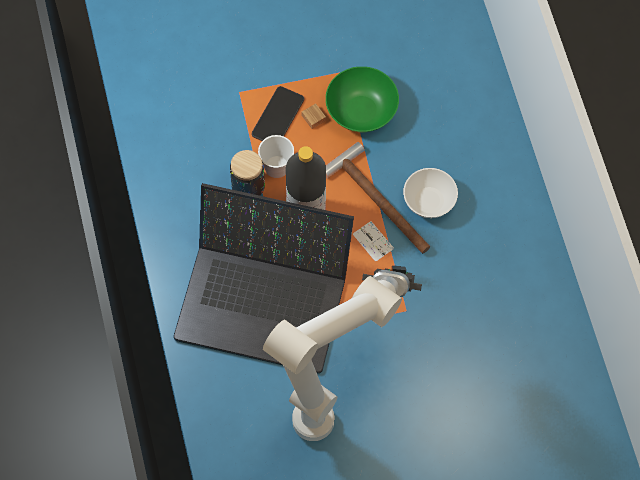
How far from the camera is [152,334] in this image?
4.487 m

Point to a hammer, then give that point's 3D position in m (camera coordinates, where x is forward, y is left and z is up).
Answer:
[374, 193], at (3.864, -0.125, 0.106)

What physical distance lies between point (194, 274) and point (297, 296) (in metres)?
0.238

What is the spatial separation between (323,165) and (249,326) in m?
0.401

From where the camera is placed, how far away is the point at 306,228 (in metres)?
3.694

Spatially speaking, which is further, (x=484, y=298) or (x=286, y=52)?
(x=286, y=52)

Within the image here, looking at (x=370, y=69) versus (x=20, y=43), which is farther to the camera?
(x=20, y=43)

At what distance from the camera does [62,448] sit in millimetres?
4362

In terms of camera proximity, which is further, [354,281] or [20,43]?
[20,43]

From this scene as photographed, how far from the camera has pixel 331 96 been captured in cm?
395.4

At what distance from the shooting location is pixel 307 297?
3775 millimetres

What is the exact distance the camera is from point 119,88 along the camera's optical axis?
13.123ft

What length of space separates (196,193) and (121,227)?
768 mm

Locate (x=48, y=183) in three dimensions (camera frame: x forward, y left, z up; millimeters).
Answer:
(4663, 749, 156)

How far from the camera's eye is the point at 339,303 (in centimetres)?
377.7

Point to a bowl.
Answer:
(430, 192)

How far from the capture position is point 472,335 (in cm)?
375.5

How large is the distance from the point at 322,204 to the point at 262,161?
174 mm

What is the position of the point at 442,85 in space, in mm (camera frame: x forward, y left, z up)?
(4006, -290, 366)
